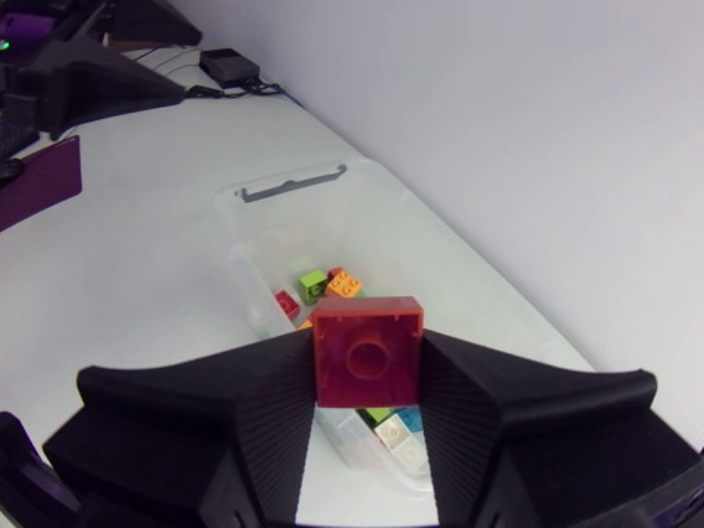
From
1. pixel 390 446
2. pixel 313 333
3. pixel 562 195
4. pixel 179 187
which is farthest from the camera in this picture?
pixel 179 187

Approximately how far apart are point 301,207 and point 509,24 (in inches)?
16.06

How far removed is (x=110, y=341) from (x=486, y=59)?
25.82 inches

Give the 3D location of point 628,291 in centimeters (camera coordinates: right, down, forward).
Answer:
(42.1, 4.8, 38.1)

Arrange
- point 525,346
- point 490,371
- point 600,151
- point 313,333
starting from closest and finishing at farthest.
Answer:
point 490,371 → point 313,333 → point 525,346 → point 600,151

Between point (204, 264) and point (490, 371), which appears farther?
point (204, 264)

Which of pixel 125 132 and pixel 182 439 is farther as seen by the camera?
pixel 125 132

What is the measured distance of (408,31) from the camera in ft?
1.617

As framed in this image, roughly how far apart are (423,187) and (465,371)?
0.603 meters

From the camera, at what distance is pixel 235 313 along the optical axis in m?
0.394

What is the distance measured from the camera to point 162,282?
39.2cm

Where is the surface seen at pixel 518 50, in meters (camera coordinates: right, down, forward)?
(0.241, -0.312, 0.371)

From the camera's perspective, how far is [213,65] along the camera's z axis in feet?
2.595

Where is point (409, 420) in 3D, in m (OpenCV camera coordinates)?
(0.059, 0.166, 0.322)

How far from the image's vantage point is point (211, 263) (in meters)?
0.432

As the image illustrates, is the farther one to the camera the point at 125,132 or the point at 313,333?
the point at 125,132

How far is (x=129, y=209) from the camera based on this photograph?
45.4 cm

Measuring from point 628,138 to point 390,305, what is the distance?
0.445 metres

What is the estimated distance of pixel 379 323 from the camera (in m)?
0.099

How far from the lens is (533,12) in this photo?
320mm

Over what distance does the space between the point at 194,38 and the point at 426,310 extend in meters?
0.332

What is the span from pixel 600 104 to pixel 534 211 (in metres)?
0.205

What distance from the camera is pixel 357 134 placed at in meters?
0.705
